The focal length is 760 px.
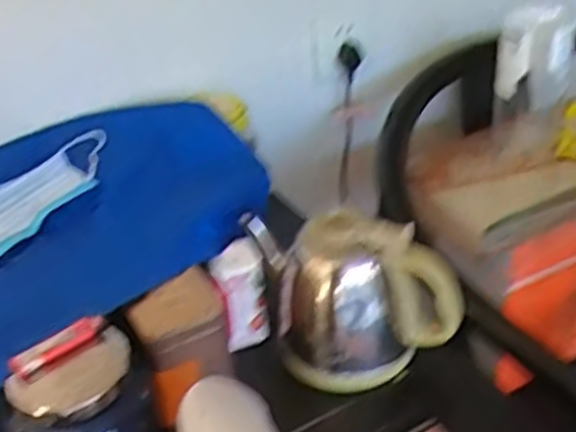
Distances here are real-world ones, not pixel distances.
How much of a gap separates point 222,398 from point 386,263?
234 mm

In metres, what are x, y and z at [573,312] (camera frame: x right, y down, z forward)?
(0.387, 0.131, 1.043)

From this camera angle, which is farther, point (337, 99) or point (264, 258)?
point (337, 99)

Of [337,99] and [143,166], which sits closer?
[143,166]

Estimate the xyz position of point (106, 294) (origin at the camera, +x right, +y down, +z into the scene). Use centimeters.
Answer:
(-17.9, 7.8, 73.9)

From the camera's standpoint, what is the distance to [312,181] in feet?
3.519

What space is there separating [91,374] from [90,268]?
0.190m

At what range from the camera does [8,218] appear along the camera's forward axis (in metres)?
0.755

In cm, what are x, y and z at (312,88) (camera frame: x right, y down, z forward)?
(3.3, -17.3, 102.5)

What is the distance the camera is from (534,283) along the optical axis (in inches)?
38.09

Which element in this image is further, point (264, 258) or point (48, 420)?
point (264, 258)

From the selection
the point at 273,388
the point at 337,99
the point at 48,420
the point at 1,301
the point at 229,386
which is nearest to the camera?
the point at 229,386

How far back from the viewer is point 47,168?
786mm

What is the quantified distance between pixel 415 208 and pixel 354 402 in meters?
0.309

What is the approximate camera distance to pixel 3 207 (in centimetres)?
75.7

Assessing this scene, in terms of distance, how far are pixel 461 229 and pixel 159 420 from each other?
478mm

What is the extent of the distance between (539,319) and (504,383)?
0.346 ft

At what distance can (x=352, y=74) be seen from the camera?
102.6 centimetres

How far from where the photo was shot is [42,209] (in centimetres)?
76.5

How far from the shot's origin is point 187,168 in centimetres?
83.0

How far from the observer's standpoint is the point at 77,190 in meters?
0.776

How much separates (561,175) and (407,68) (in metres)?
0.243

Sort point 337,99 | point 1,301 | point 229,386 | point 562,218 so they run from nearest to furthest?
point 229,386
point 1,301
point 562,218
point 337,99
